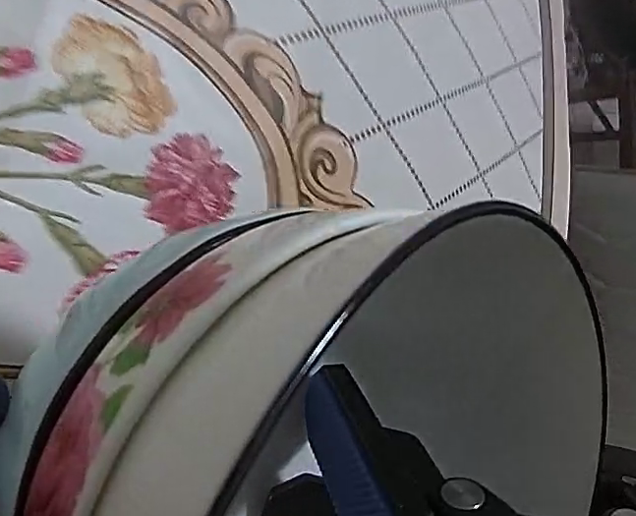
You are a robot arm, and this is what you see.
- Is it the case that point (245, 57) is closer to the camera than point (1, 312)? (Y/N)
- N
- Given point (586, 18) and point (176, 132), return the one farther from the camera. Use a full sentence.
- Comparing point (176, 132) and point (586, 18), the more distant object is point (586, 18).
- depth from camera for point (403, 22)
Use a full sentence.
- The camera is separated from point (403, 22) by 333 mm.
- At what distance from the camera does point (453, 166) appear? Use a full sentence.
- The camera is separated from point (453, 166) by 369 mm.
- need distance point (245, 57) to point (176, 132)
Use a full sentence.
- The distance of point (245, 57) from point (176, 132) is about 51 mm.
